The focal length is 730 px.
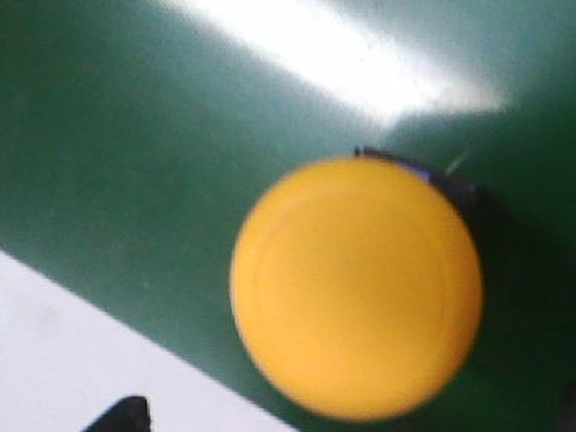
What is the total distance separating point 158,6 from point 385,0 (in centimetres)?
5.7

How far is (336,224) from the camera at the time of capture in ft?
0.361

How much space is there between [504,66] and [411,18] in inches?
0.97

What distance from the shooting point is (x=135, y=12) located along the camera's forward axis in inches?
7.54

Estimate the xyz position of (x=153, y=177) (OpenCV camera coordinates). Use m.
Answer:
(-0.035, -0.010, 0.195)

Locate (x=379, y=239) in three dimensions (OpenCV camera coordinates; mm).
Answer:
(14, 4, 108)

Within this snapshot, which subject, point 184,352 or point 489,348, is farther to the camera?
point 184,352

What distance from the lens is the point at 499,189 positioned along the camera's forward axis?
173 millimetres

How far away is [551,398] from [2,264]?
209 mm

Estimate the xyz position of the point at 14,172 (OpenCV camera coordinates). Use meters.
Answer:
(-0.073, -0.011, 0.205)

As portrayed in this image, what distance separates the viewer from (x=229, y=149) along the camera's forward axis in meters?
0.189

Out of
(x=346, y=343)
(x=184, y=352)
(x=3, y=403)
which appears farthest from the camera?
(x=3, y=403)

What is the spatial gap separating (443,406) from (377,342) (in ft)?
0.273

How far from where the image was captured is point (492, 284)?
17.6 cm

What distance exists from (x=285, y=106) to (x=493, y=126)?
5.1cm

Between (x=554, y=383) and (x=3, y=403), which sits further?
(x=3, y=403)

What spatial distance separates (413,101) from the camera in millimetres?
177

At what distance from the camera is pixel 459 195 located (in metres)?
0.165

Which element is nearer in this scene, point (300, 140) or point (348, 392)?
point (348, 392)

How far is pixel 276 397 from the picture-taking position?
0.634 feet

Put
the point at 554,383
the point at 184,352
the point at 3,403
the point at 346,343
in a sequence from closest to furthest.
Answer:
1. the point at 346,343
2. the point at 554,383
3. the point at 184,352
4. the point at 3,403

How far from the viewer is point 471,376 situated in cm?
18.0
